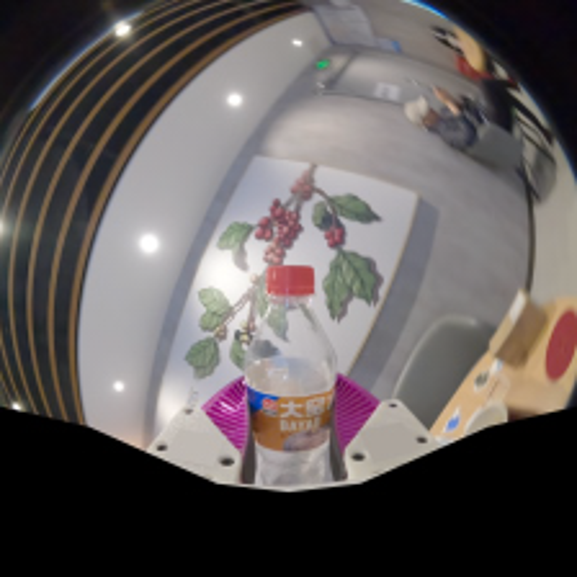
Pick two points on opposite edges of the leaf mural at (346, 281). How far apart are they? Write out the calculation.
True size: about 26.3 cm
Edges: (325, 290), (370, 271)
Size in the image = sqrt((370 - 325)^2 + (290 - 271)^2) = 49 px
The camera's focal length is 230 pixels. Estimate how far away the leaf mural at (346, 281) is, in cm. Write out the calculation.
Distance = focal length * true size / size in the image = 230 * 26.3 / 49 = 123.4 cm
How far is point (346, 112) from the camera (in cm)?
134.8
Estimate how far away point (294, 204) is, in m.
1.350
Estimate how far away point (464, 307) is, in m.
0.930
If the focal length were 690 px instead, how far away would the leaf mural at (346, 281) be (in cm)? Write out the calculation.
Distance = focal length * true size / size in the image = 690 * 26.3 / 49 = 370.3 cm
